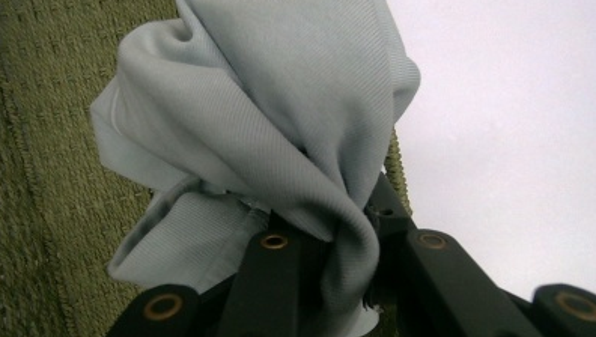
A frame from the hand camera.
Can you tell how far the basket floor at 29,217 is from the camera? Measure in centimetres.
24.0 centimetres

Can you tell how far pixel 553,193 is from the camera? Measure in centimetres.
31.6 centimetres

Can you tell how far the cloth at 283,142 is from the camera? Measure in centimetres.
7.9 centimetres

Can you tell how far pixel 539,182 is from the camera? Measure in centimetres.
31.4 centimetres

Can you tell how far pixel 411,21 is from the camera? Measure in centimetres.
29.1 centimetres

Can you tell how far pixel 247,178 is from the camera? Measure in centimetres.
8.0 centimetres

